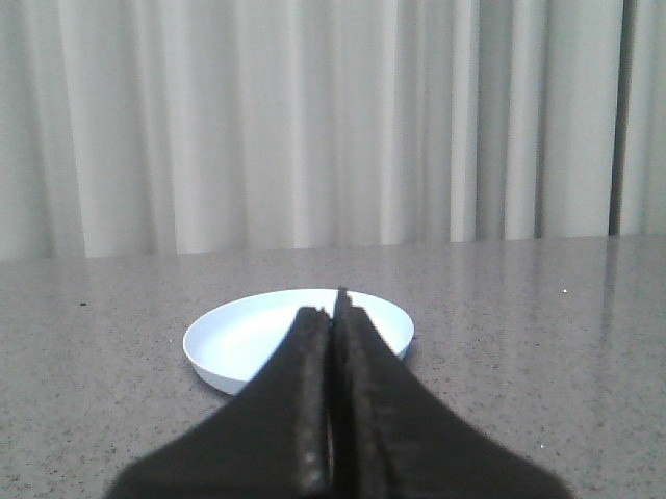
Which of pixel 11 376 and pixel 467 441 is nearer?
pixel 467 441

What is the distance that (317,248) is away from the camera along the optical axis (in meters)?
0.767

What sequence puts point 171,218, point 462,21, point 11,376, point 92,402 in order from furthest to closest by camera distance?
point 171,218, point 462,21, point 11,376, point 92,402

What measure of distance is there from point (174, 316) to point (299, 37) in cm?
41.6

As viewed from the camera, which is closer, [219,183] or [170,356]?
[170,356]

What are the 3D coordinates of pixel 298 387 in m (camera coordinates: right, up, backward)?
(-0.006, -0.026, -0.081)

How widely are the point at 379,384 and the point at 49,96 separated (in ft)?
2.596

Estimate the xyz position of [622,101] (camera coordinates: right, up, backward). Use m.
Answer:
(0.428, 0.185, -0.763)

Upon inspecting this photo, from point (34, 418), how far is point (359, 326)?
321mm

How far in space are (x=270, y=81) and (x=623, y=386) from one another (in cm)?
57.2

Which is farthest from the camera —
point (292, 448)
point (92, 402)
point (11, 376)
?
point (11, 376)

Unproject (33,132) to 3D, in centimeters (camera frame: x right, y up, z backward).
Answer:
(-43.1, 13.5, -74.0)

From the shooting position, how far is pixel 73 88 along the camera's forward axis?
705 mm

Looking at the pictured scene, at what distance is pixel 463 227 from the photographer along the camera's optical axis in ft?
2.540

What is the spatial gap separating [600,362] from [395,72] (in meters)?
0.474

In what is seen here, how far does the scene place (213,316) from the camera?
45.3 centimetres

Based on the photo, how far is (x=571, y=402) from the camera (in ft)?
1.088

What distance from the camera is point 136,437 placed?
1.020 ft

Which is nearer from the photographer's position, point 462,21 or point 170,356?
point 170,356

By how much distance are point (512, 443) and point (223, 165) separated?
0.567 meters

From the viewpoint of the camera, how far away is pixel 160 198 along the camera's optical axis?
0.763 m

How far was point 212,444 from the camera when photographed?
0.211 feet

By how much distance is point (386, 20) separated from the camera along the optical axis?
2.326 feet
